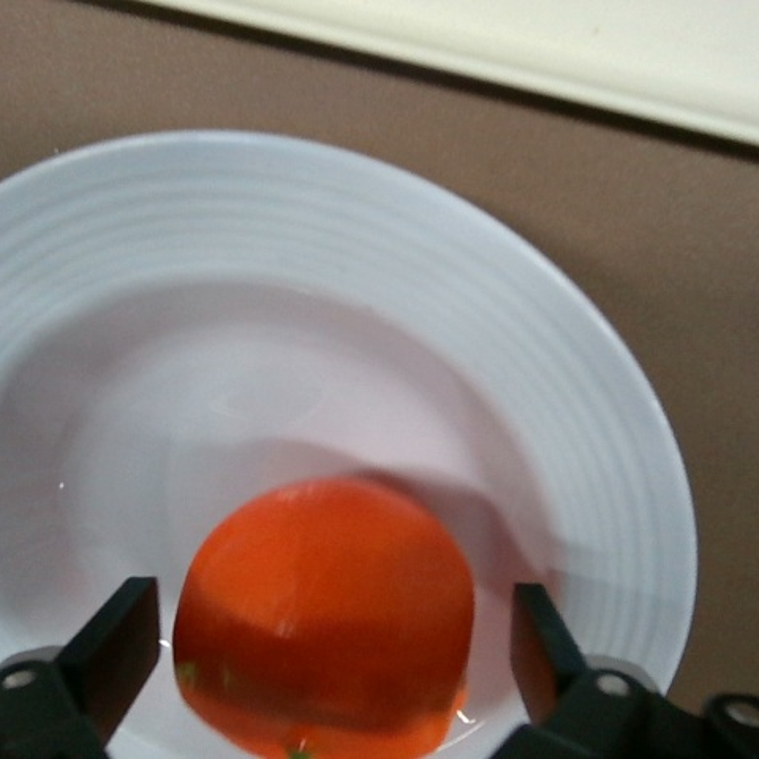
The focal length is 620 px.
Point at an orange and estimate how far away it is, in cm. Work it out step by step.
Location: (324, 609)
Opposite edges: (177, 618), (473, 618)
Size in the image = 473 - 177 = 296 px
Real size ≈ 6.7 cm
Distance from the camera = focal length · real size / size in the image = 620 · 6.7 / 296 = 14.0 cm
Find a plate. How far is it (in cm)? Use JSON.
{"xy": [260, 237], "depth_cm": 12.7}
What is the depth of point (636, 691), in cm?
10.3
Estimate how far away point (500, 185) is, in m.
0.142
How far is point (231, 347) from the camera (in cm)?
15.2
